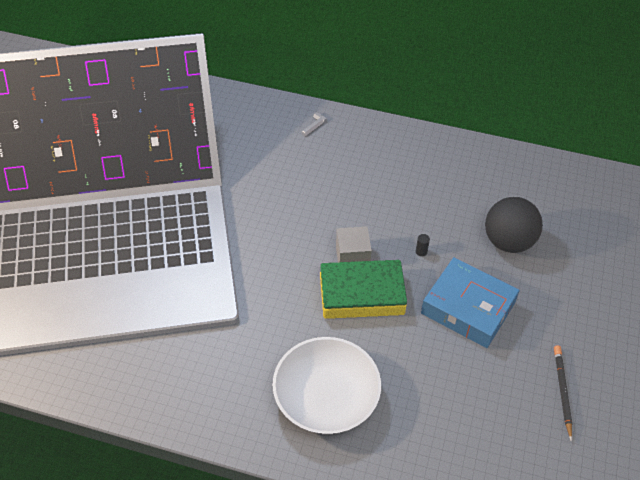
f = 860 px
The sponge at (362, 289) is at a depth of 96.4 cm.
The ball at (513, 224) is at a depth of 98.4 cm.
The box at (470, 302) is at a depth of 95.4 cm.
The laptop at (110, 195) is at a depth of 106.1 cm.
